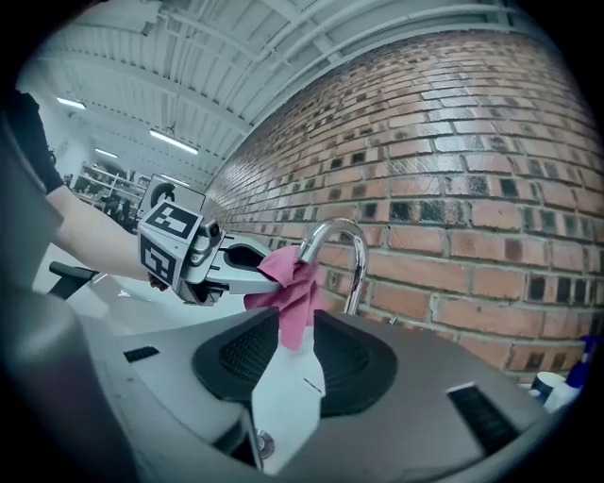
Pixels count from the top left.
<question>How much more distant than the spot at [275, 316] is the spot at [262, 126]?</question>
<answer>about 1.22 metres</answer>
<question>Tell me the distance from the camera to the spot at [184, 178].</question>
<answer>about 3.86 metres</answer>
<question>Find the distance between the spot at [184, 167] and the camera.</question>
<answer>about 3.46 metres</answer>
<question>Estimate the extra distance from the camera to the spot at [173, 174] compared with the spot at [422, 225].</question>
<answer>about 3.35 metres</answer>
<question>The spot at [422, 225] from the spot at [262, 126], distance?</question>
<answer>about 1.77 metres</answer>
<question>Camera-to-spot at [365, 217] range?</question>
<answer>about 0.33 metres</answer>
<question>I need the actual distance from the spot at [365, 217] to the spot at [184, 167], not the on-screen one.</question>
<answer>about 5.34 metres</answer>
